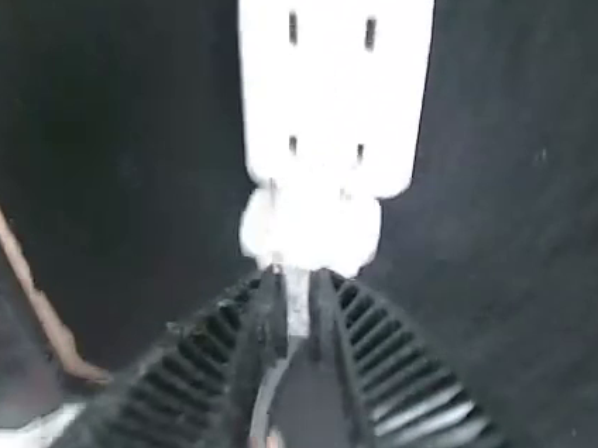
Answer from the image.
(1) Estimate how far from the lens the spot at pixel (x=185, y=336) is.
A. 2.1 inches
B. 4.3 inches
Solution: B
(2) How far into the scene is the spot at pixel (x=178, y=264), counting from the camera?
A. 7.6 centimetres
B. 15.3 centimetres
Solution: B
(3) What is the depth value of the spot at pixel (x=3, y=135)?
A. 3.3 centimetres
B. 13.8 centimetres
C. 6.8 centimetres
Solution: B
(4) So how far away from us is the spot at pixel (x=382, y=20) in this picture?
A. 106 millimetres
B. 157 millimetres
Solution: A
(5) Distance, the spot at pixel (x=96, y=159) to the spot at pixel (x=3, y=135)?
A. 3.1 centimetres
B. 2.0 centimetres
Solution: B
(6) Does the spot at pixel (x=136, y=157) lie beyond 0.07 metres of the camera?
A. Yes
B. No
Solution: A
